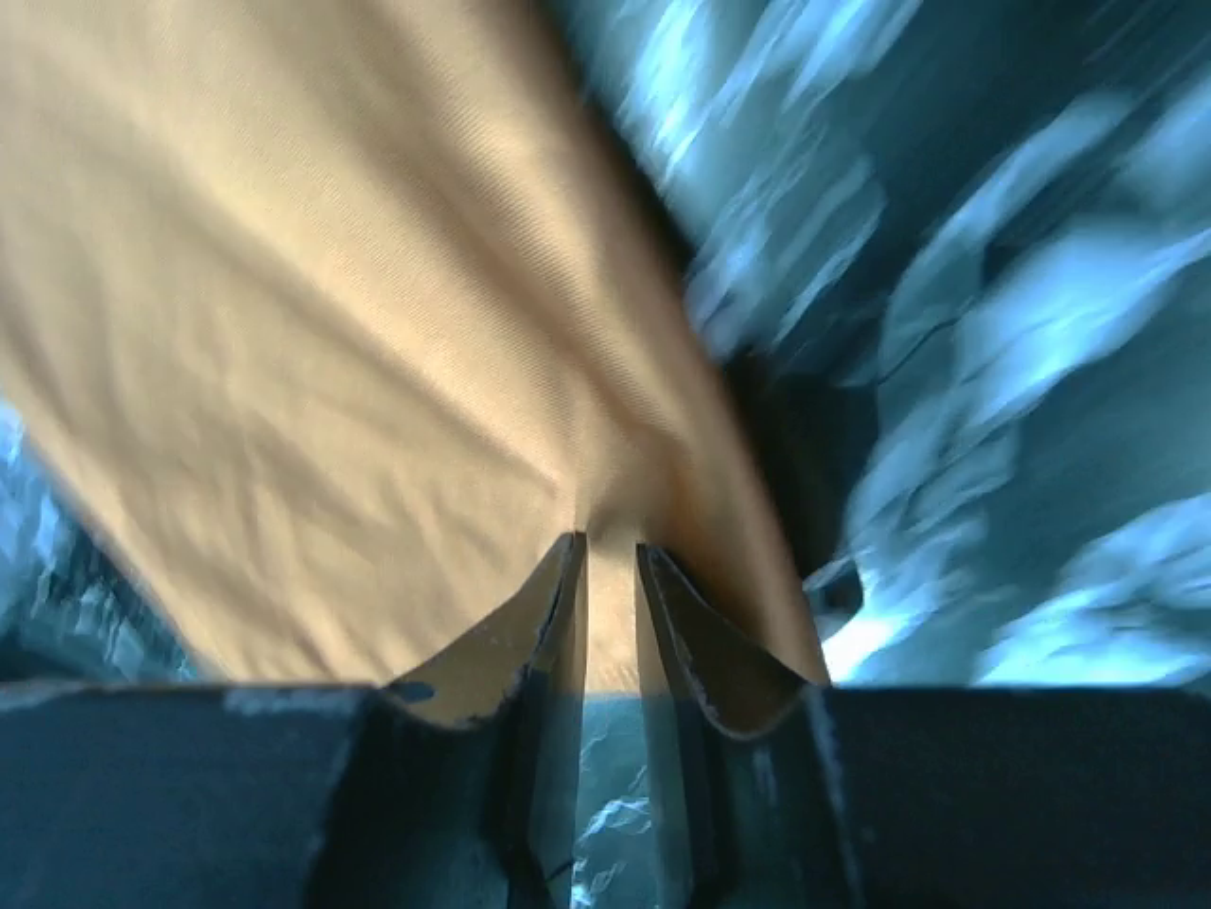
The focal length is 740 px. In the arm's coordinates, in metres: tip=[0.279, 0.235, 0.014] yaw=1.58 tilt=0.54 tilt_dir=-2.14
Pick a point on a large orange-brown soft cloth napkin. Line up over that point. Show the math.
Large orange-brown soft cloth napkin: pixel (347, 339)
Spot straight below the gripper: (612, 548)
Error right in the picture ≈ -0.064 m
Error up in the picture ≈ 0.034 m
Picture right, in the arm's axes = (cos(yaw), sin(yaw)) = (cos(1.58), sin(1.58)) = (-0.009, 1.000)
Picture up, in the arm's axes = (-sin(yaw), cos(yaw)) = (-1.000, -0.009)
Move = error right × picture right + error up × picture up = -0.064 × (-0.009, 1.000) + 0.034 × (-1.000, -0.009) = (-0.033, -0.064) m
Goal = tip + move = (0.279, 0.235) + (-0.033, -0.064) = (0.246, 0.171) m
Length of the move = √((-0.033)² + (-0.064)²) = 0.072 m
Lined up before the move (within 0.02 m)? 0.072 ≥ 0.02, so no
